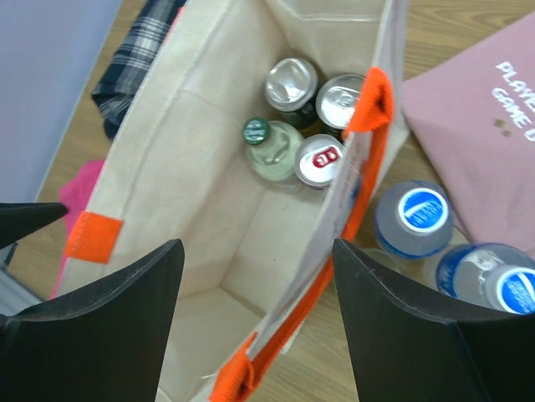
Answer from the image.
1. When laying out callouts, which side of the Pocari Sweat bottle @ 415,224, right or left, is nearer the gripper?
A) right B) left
B) left
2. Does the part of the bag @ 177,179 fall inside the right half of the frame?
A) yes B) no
B) no
